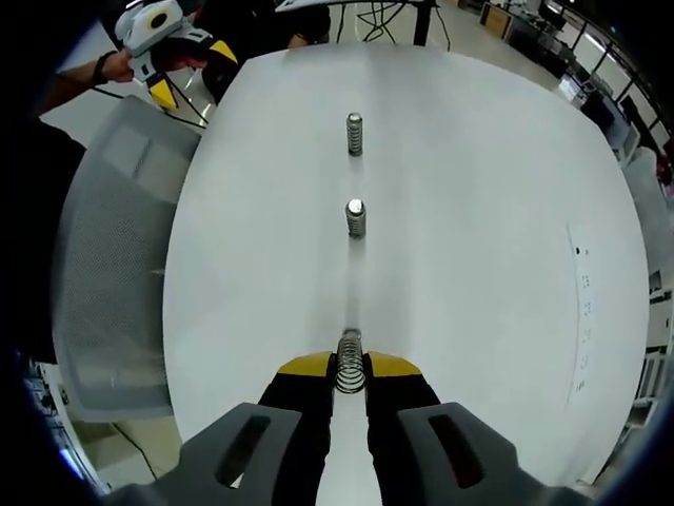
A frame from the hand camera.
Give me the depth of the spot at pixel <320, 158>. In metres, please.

0.241

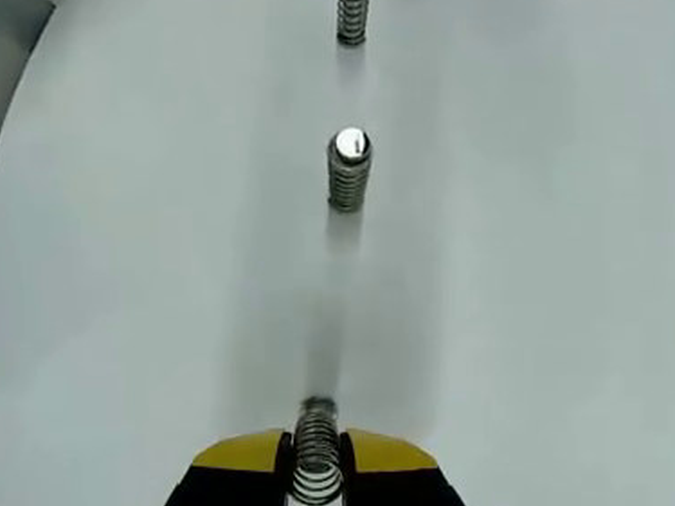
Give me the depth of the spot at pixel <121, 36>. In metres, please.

0.198

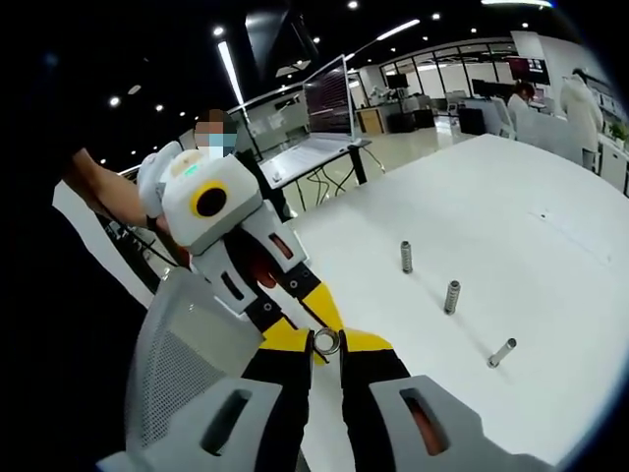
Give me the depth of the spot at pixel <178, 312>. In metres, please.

0.231

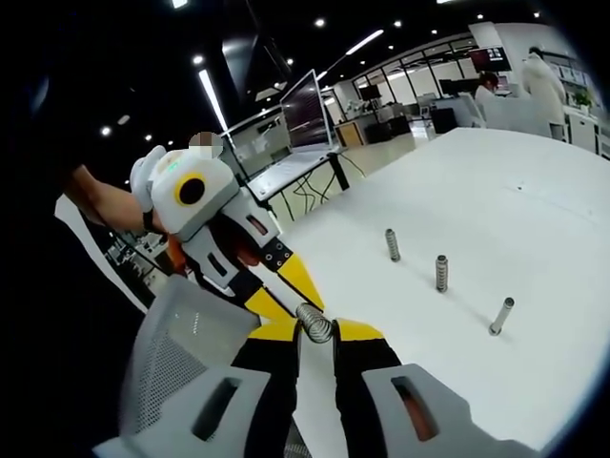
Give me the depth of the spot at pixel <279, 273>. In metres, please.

0.151

